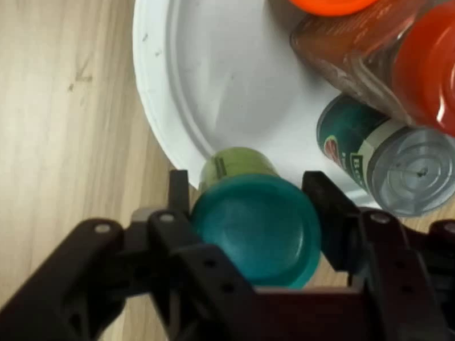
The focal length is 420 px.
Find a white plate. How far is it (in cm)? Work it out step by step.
Position in the image: (231, 94)
Edges: (143, 106), (296, 57)
Apparent size = √((296 - 143)² + (106 - 57)²) = 161 px
Actual size ≈ 8.9 cm
Distance = focal length · actual size / apparent size = 420 · 8.9 / 161 = 23.2 cm
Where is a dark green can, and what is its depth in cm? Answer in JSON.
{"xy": [406, 162], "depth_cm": 18.4}
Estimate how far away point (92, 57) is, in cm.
22.4
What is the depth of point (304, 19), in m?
0.22
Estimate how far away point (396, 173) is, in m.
0.19
